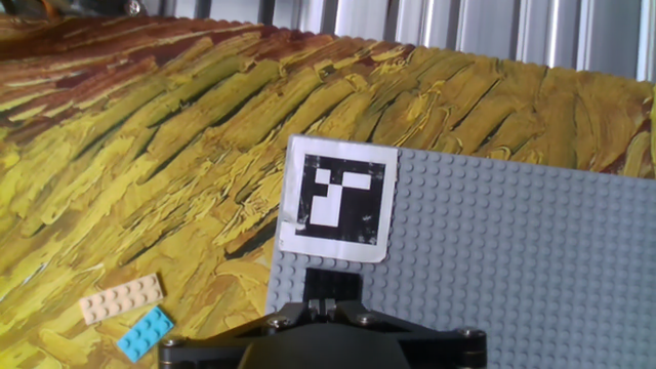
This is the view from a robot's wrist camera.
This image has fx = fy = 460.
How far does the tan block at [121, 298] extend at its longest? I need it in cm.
4.7
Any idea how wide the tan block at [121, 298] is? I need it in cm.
1.6
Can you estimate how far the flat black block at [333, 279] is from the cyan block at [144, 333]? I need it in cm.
11.7
